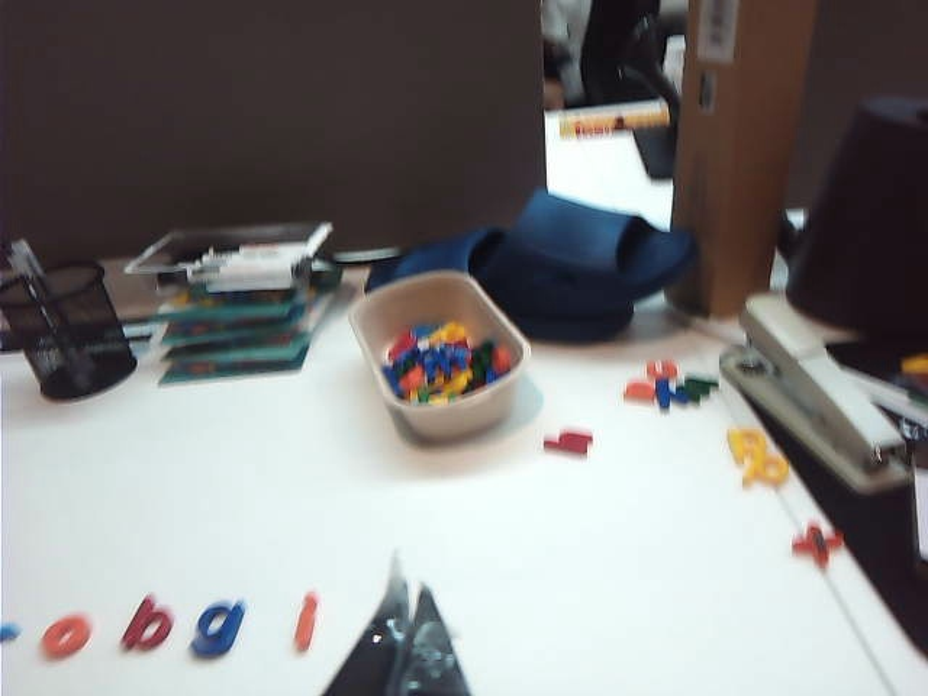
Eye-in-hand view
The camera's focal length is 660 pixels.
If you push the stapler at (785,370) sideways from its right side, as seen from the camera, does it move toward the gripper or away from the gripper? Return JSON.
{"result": "toward the gripper"}
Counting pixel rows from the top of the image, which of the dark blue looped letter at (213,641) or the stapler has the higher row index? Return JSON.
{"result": "the dark blue looped letter"}
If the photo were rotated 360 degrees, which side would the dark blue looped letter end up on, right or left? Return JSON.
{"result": "left"}
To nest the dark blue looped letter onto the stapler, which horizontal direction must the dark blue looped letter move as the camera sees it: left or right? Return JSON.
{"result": "right"}
